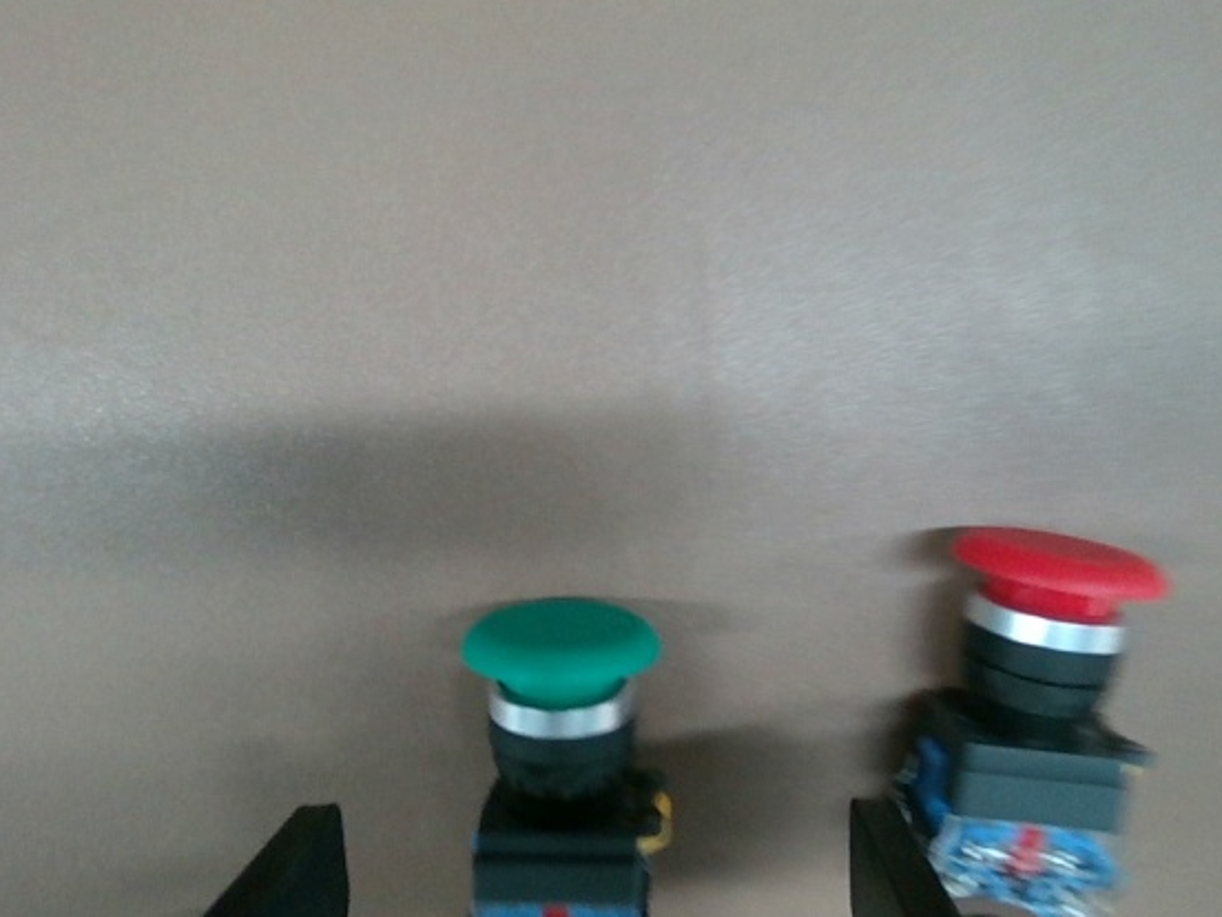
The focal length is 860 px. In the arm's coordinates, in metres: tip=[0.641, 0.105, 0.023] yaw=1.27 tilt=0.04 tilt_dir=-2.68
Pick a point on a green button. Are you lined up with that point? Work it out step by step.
Green button: at (565, 802)
Where the gripper would land: (598, 811)
Gap right in the image ≈ -0.006 m
Gap up in the image ≈ 0.002 m
Image right, in the arm's axes = (cos(yaw), sin(yaw)) = (cos(1.27), sin(1.27)) = (0.296, 0.955)
Image up, in the arm's axes = (-sin(yaw), cos(yaw)) = (-0.955, 0.296)
Move = gap right × image right + gap up × image up = -0.006 × (0.296, 0.955) + 0.002 × (-0.955, 0.296) = (-0.004, -0.005) m
New position = tip + move = (0.641, 0.105) + (-0.004, -0.005) = (0.637, 0.100) m
Distance to move = √((-0.004)² + (-0.005)²) = 0.006 m
Lined up (within 0.02 m)? 0.006 < 0.02, so yes
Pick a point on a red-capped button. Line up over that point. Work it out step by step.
Red-capped button: at (1043, 698)
Where the gripper would land: (598, 811)
Gap right in the image ≈ 0.085 m
Gap up in the image ≈ 0.022 m
Image right, in the arm's axes = (cos(yaw), sin(yaw)) = (cos(1.27), sin(1.27)) = (0.296, 0.955)
Image up, in the arm's axes = (-sin(yaw), cos(yaw)) = (-0.955, 0.296)
Move = gap right × image right + gap up × image up = 0.085 × (0.296, 0.955) + 0.022 × (-0.955, 0.296) = (0.004, 0.088) m
New position = tip + move = (0.641, 0.105) + (0.004, 0.088) = (0.645, 0.193) m
Distance to move = √(0.004² + 0.088²) = 0.088 m
Lined up to begin with (within 0.02 m)? 0.088 ≥ 0.02, so no
